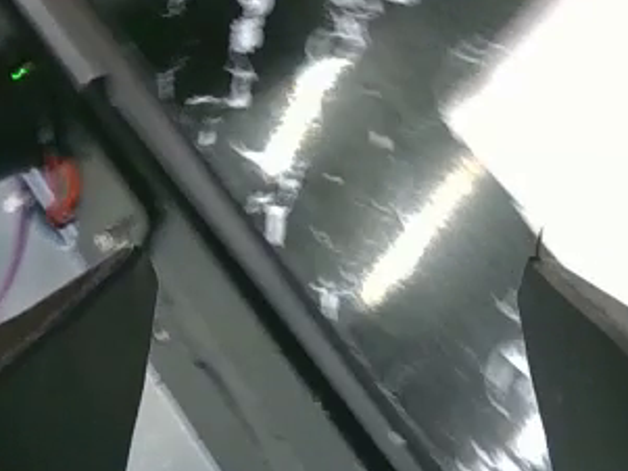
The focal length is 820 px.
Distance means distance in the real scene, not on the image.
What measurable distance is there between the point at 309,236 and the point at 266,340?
67mm

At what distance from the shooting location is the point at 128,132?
36.8 centimetres

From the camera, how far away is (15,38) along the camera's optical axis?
1.299 ft

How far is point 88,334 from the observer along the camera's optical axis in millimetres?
115

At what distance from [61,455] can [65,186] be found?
1.084 feet

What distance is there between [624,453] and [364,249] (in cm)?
17.9

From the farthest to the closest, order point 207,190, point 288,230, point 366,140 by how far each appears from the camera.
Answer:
point 207,190 > point 288,230 > point 366,140

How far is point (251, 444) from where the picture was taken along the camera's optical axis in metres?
0.39

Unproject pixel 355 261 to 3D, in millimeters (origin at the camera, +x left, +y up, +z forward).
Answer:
(-14, -8, 277)

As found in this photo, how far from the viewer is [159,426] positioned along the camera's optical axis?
1.556 feet

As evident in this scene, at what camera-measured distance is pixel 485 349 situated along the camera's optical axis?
0.24 metres

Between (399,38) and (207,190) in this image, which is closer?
(399,38)

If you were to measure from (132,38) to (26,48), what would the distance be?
0.09 meters

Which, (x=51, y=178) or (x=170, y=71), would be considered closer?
(x=170, y=71)

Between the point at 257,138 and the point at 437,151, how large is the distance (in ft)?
0.28

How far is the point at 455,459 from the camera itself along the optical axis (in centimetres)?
27.9

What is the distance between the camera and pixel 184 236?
14.11 inches

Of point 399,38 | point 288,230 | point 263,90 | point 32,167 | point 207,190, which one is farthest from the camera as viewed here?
point 32,167

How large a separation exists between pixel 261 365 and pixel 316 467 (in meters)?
0.05

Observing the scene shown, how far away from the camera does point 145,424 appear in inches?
19.37

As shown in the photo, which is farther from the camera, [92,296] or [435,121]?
[435,121]

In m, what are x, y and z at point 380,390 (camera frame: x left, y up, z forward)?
(-0.024, -0.055, 0.297)

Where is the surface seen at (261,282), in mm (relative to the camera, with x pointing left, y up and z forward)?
(21, -18, 332)
